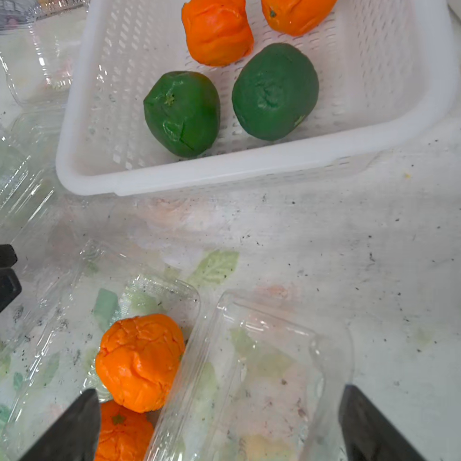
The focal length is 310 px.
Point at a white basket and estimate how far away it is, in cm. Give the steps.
Position in the image: (380, 52)
Endpoints: (77, 61), (457, 61)
Apparent size = 457 - 77 = 380 px
Real size ≈ 27.5 cm
Depth = focal length * real size / apparent size = 310 * 27.5 / 380 = 22.4 cm
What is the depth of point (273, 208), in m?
0.278
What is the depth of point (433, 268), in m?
0.222
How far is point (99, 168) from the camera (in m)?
0.258
